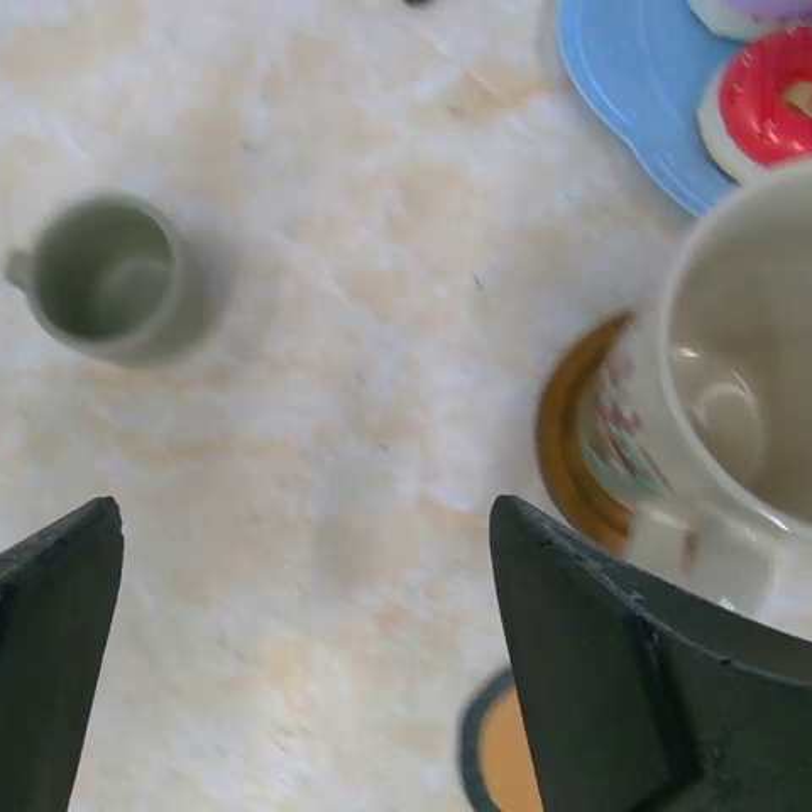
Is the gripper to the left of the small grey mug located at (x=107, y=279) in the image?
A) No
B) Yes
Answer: A
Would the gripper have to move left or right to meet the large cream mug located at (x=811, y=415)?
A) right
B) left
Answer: A
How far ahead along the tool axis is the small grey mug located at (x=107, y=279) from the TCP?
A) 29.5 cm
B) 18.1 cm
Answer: B
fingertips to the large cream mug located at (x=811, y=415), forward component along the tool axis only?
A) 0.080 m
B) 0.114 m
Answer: A
